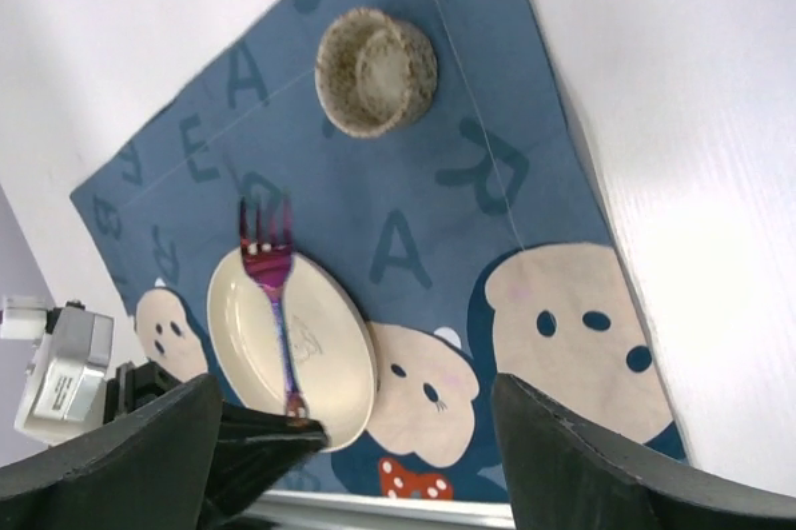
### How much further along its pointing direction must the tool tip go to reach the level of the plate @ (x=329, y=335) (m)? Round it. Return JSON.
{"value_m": 0.19}

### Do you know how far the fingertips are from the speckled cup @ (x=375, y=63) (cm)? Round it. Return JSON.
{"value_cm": 26}

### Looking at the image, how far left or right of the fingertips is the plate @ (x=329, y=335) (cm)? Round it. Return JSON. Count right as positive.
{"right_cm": -3}

